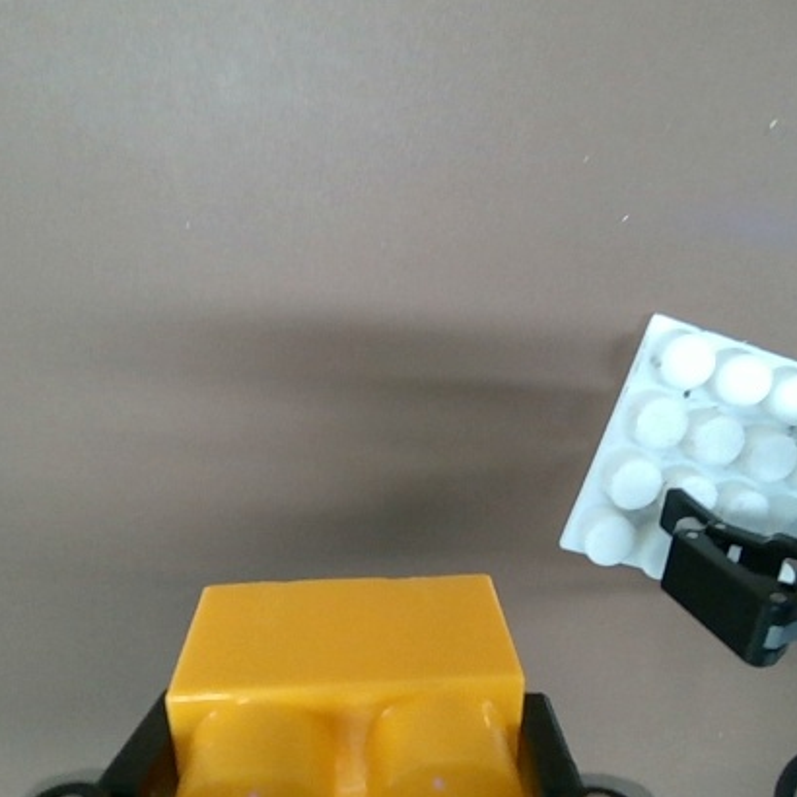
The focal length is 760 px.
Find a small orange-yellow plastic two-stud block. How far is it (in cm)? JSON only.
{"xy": [329, 698], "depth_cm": 13.0}
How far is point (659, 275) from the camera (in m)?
0.36
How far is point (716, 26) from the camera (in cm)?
32.5
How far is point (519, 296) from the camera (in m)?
0.35
